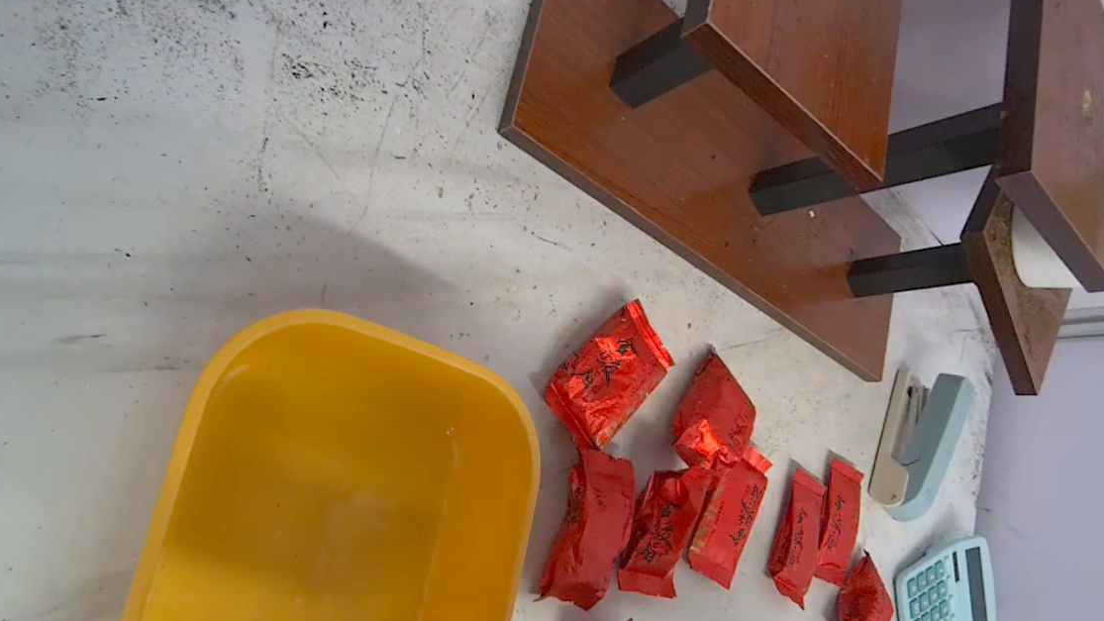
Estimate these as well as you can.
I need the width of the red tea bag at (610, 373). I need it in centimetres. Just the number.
5.4
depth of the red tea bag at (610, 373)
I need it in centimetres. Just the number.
43.6
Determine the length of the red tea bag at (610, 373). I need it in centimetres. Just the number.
8.8
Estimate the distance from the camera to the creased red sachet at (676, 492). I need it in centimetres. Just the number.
46.7
